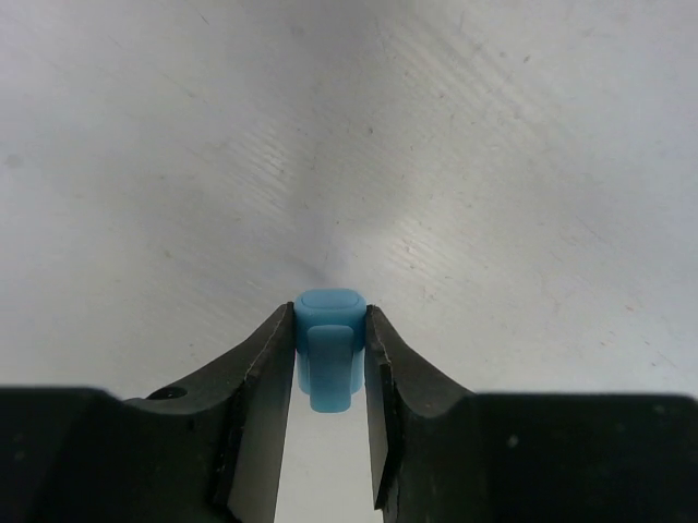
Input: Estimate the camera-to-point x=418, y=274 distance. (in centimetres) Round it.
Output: 18
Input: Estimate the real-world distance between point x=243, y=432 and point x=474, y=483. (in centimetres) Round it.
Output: 5
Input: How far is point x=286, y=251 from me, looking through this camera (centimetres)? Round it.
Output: 18
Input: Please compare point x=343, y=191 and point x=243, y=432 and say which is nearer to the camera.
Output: point x=243, y=432
